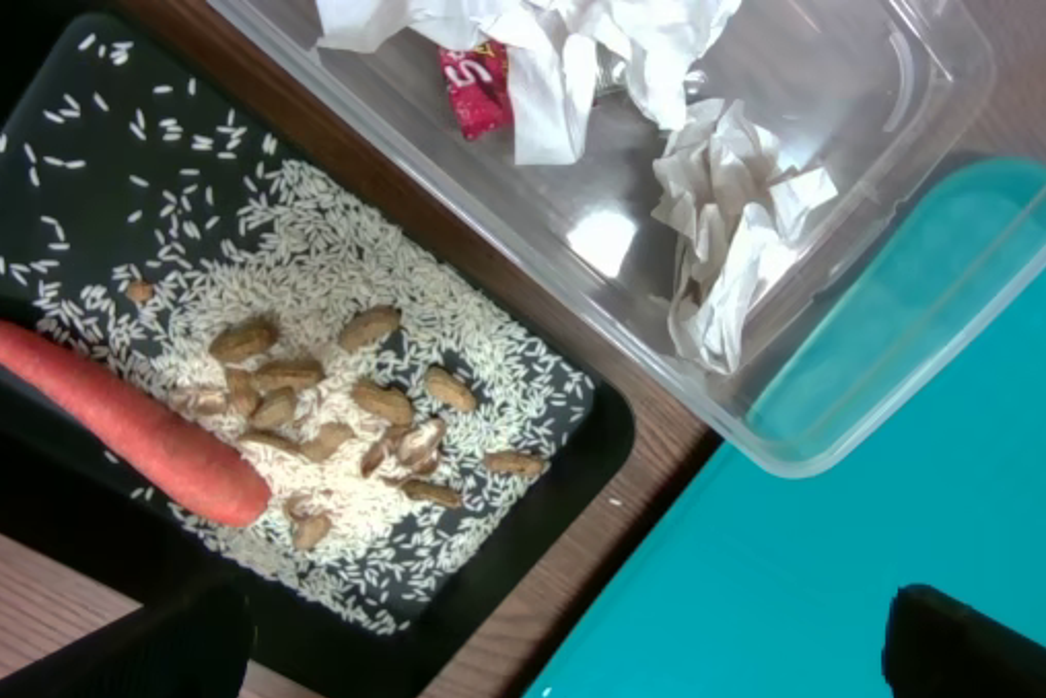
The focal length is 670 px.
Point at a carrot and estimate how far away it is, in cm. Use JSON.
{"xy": [178, 454], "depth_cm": 26.8}
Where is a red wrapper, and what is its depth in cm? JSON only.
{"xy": [474, 68], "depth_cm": 22.4}
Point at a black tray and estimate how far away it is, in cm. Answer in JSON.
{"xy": [29, 486], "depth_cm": 27.1}
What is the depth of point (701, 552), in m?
0.340
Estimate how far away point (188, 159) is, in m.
0.254
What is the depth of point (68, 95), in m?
0.243
